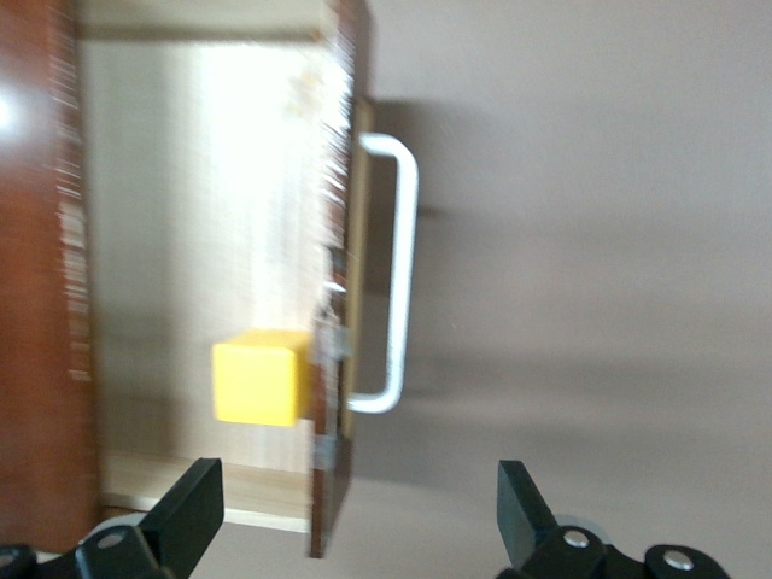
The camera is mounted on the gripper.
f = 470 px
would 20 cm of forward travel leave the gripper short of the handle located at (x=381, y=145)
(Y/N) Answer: N
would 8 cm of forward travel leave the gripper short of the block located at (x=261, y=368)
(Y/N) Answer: Y
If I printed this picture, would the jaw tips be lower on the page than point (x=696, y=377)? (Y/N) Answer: Y
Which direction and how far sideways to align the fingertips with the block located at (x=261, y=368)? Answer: left 6.7 cm
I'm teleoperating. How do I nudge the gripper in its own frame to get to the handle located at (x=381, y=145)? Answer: right 0.6 cm, up 13.8 cm, forward 11.5 cm
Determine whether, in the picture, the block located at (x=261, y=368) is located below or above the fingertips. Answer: above
